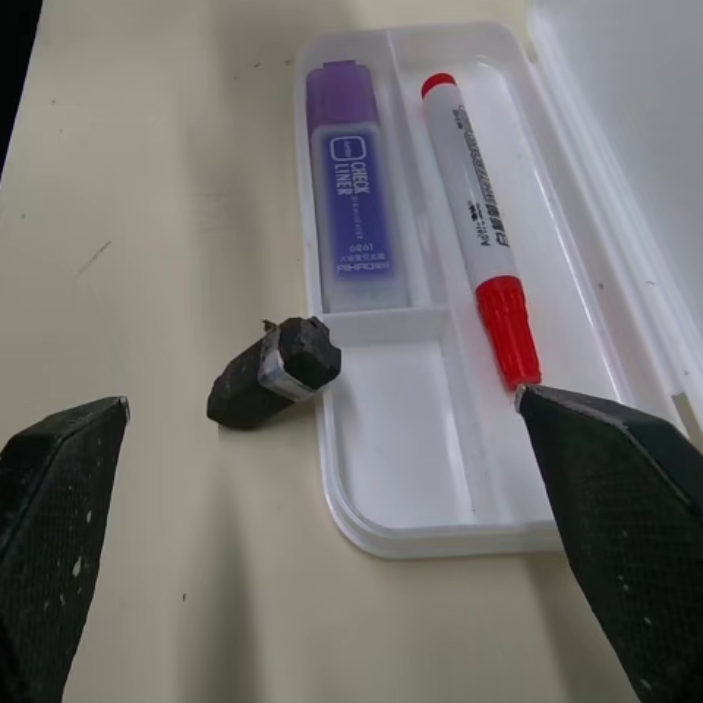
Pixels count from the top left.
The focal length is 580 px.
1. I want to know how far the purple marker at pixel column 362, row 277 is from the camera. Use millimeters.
Roughly 165mm.
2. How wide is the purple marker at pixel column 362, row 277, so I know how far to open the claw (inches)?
I'd say 0.9in.
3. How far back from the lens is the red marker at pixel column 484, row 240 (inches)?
About 7.1in.
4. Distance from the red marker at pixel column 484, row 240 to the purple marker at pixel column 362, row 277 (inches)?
Close to 1.8in.
